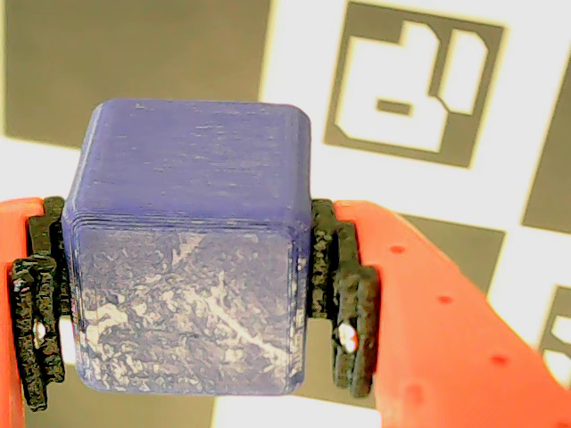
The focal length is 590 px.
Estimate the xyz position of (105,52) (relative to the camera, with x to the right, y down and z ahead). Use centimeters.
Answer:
(-3.7, -2.9, 10.4)

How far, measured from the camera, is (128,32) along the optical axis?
0.337 feet

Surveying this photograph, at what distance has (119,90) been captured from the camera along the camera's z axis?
108 mm

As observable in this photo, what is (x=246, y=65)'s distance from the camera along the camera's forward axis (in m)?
0.105

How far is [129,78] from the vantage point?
106 mm

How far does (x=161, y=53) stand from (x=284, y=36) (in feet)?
0.073

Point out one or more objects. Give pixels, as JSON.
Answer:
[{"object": "blue cube", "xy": [187, 259]}]

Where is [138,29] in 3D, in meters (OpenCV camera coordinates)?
(-0.030, -0.032, 0.103)

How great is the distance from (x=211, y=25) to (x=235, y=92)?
0.042 ft

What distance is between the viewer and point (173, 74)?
4.17 inches

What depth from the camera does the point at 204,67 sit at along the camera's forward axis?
10.5 cm

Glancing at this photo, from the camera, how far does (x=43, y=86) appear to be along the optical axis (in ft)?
0.354

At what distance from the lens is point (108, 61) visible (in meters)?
0.105
